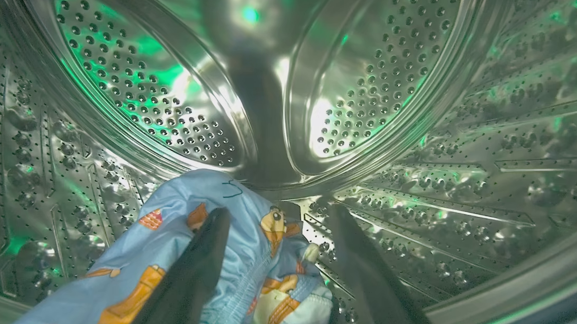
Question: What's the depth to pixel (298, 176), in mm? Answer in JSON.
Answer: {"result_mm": 378}

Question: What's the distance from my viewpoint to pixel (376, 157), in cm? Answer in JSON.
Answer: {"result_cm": 34.1}

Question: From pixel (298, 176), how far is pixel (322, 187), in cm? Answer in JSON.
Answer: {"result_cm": 3.9}

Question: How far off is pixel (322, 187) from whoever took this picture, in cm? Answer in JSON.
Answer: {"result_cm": 38.1}

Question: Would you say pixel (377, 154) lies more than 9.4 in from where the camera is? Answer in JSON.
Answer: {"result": true}

